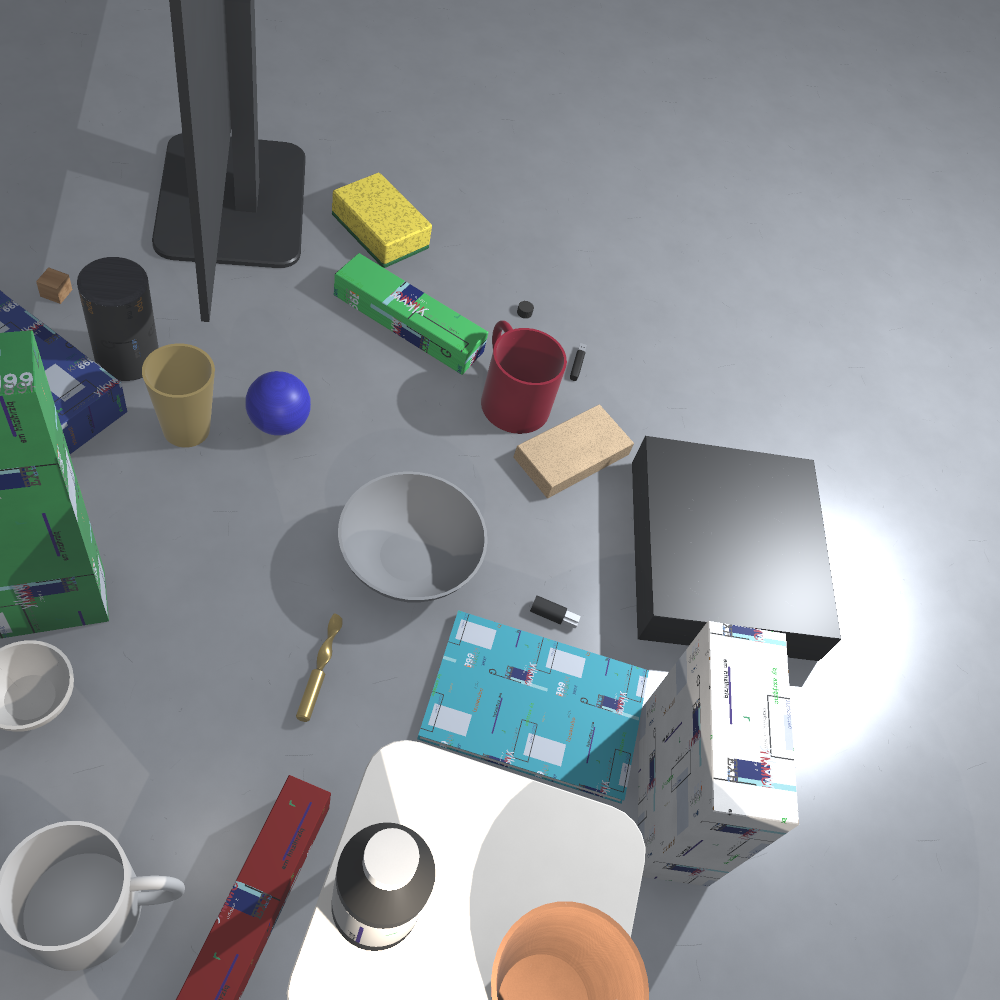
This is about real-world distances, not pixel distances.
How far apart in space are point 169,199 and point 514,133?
1.589 ft

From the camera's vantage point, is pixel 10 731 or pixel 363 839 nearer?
pixel 363 839

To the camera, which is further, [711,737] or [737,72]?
[737,72]

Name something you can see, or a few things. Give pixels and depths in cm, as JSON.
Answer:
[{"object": "book", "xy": [536, 707], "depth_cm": 95.7}, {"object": "box", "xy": [730, 545], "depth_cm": 104.4}]

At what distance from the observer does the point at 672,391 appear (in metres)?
1.217

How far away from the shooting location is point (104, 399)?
40.23 inches

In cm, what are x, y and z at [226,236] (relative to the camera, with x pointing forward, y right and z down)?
(121.5, -32.3, -31.2)

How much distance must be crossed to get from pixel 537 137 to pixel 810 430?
56.9 centimetres

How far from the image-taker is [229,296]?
3.866ft

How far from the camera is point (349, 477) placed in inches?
42.22

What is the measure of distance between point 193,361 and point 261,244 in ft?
0.841

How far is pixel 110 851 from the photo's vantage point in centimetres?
80.9

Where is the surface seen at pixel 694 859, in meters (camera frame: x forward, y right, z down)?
(0.840, 0.159, 0.294)

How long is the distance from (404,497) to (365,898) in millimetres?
526

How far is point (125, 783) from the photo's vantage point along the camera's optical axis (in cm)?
86.7

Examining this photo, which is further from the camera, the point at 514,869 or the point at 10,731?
the point at 10,731

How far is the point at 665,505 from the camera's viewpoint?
1057mm

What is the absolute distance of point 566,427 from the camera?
3.704ft
